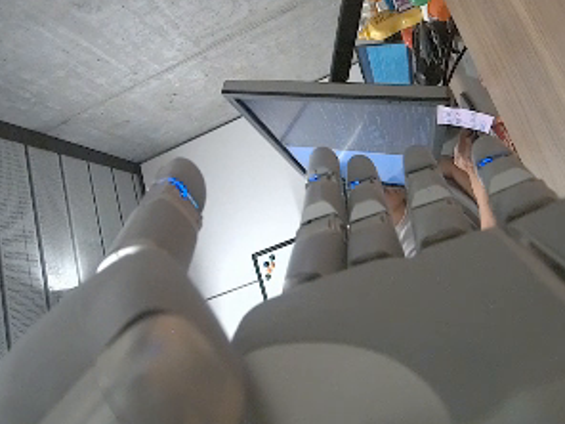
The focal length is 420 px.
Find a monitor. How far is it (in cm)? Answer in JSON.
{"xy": [354, 119], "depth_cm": 72.4}
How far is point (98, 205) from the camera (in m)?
2.194
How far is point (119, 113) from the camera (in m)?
2.051
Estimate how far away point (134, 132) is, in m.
2.292
